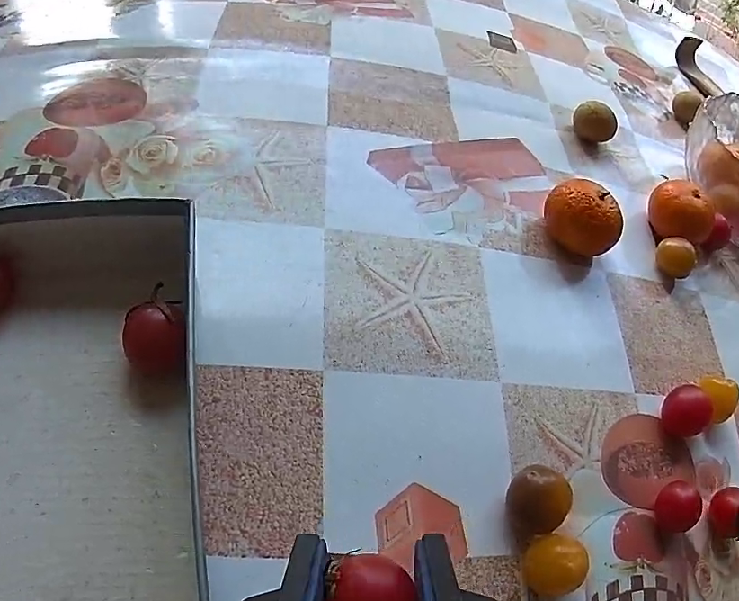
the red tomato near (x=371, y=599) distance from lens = 95 millimeters
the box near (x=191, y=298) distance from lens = 153 millimeters
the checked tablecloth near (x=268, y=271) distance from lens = 207 millimeters
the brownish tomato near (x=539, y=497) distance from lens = 163 millimeters
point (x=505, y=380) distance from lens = 204 millimeters
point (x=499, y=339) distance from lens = 213 millimeters
